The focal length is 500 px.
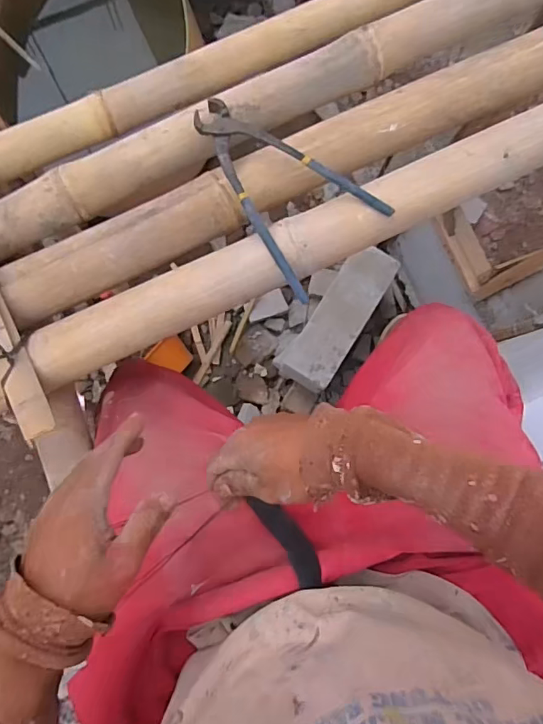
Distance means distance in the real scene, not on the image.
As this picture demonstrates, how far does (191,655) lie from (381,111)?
572 millimetres

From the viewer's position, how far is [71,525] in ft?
1.01

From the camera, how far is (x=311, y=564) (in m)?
0.42

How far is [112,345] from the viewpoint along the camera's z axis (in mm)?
510

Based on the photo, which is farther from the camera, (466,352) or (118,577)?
(466,352)

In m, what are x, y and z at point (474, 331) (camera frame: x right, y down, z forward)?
(0.243, -0.035, 0.606)

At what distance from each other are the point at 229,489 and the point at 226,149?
0.34 meters

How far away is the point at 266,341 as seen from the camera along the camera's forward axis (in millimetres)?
2688

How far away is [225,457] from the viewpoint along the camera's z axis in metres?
0.39

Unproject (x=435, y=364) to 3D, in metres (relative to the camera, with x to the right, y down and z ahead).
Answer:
(0.184, 0.004, 0.566)

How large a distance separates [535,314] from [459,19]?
1.17m

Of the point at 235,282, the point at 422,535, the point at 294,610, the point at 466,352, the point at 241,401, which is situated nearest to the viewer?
the point at 294,610

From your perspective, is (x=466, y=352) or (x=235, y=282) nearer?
(x=235, y=282)

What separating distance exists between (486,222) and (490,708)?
2.77 meters

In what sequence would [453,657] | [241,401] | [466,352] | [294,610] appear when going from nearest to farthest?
1. [453,657]
2. [294,610]
3. [466,352]
4. [241,401]

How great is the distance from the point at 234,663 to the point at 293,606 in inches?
2.55

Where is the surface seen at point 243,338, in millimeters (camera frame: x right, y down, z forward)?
(-150, -118, 2675)

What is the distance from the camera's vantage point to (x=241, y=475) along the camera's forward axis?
1.270 feet

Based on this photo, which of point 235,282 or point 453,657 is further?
point 235,282

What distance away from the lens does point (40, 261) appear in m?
0.54

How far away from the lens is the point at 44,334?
508 mm

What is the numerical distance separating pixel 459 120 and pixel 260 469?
0.47 m

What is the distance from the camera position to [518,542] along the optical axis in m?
0.30
